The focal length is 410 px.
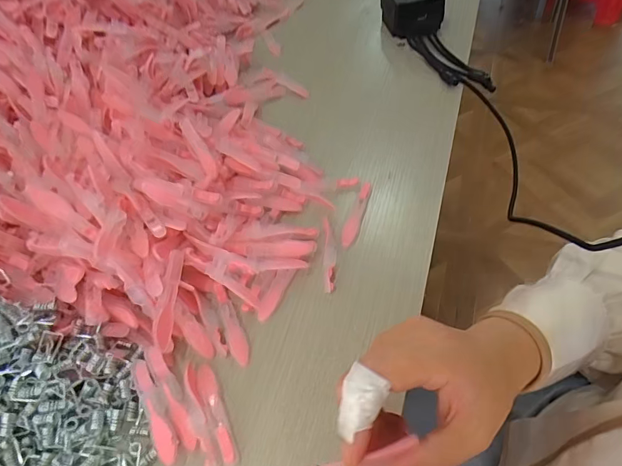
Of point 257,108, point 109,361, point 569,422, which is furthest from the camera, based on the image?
point 257,108

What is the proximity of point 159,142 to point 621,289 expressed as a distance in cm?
42.7

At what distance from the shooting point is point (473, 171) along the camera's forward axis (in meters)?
1.372

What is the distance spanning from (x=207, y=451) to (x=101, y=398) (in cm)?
8.8

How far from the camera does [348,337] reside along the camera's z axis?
322 mm

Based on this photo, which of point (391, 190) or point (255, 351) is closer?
point (255, 351)

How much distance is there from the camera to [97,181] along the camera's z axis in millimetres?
382

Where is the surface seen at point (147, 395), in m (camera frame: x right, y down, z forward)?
(-0.116, 0.118, 0.305)

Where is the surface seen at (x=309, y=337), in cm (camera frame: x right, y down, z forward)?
(0.0, 8.4, 32.8)

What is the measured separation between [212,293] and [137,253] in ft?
0.220

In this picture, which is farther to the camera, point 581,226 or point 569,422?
point 581,226

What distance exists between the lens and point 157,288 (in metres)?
0.323

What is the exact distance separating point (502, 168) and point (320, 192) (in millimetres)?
1181

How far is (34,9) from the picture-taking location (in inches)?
21.58

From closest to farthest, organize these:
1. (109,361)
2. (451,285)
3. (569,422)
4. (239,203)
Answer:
(569,422), (109,361), (239,203), (451,285)

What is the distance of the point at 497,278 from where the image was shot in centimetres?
117.6

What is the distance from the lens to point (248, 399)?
0.991ft

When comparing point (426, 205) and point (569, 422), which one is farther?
point (426, 205)

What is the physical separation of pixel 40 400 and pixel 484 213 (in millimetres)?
1248

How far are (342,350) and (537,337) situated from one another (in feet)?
0.462

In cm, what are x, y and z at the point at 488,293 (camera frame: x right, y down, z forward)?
(52.9, 18.0, 116.3)

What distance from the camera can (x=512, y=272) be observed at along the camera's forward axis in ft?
3.848

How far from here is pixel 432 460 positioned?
6.89 inches
